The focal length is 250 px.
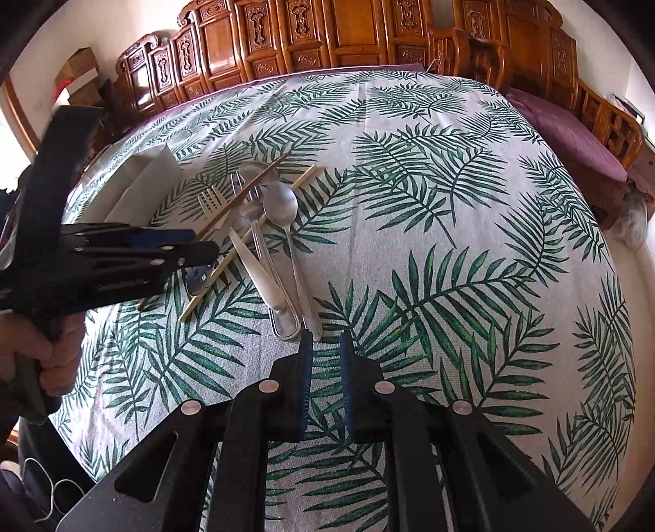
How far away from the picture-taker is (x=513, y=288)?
0.479ft

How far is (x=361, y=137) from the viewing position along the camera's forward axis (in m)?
0.266

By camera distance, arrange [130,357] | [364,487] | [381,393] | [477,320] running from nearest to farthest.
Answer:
[381,393] → [364,487] → [477,320] → [130,357]

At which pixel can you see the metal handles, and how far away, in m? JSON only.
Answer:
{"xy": [286, 319], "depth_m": 0.161}

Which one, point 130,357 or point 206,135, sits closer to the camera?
point 130,357

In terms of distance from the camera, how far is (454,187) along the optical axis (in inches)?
8.01

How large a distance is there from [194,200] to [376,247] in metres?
0.214

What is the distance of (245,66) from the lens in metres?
0.902

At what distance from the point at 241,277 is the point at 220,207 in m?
0.077

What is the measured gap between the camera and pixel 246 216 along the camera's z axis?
209mm

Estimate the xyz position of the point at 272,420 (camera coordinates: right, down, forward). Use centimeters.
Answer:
(-1.6, 4.4, 6.7)

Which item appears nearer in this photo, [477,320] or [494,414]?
[494,414]

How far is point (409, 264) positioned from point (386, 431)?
125 mm

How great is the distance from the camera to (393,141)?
25.3cm

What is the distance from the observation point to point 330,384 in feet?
0.452

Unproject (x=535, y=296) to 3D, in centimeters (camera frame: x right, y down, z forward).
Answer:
(15.6, 1.5, 14.0)

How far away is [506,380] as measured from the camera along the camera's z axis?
117 millimetres

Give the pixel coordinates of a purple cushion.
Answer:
(573, 135)
